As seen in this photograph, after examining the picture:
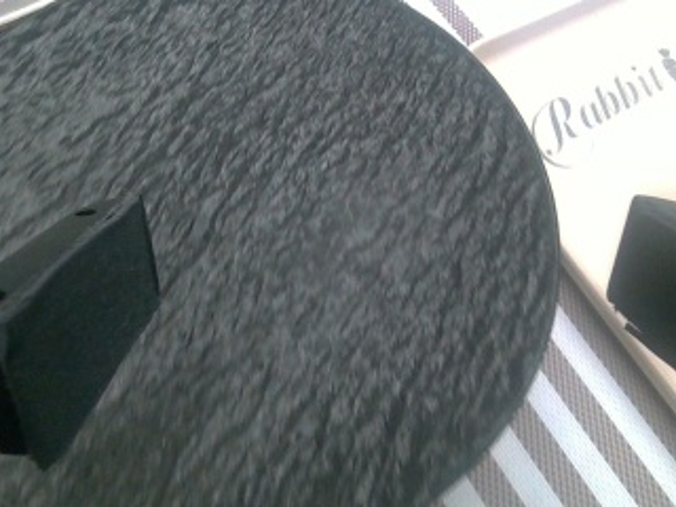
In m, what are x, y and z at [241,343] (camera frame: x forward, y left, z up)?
(0.141, 0.029, -0.027)

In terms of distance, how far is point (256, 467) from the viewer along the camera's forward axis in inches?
4.98

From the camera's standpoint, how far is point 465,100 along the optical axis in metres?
0.176

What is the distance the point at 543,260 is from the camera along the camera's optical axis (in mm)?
153

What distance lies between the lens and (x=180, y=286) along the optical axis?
145 millimetres

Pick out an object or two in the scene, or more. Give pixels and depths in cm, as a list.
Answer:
- dark round mat (256, 212): 15.8 cm

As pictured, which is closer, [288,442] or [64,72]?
[288,442]

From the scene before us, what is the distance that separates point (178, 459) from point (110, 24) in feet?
0.500

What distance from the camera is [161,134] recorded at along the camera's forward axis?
164 mm

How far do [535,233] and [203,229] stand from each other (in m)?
0.113

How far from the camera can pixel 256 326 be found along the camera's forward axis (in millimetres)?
143

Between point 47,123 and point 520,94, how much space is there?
188mm

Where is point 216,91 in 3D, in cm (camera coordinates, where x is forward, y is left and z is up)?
(17.2, 4.5, 6.0)

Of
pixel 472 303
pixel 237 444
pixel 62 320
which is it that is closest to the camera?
pixel 62 320

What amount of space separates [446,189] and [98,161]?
0.120 metres

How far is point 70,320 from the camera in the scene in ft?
0.215

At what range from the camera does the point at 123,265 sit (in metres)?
0.077

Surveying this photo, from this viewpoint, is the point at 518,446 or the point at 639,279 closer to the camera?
the point at 639,279
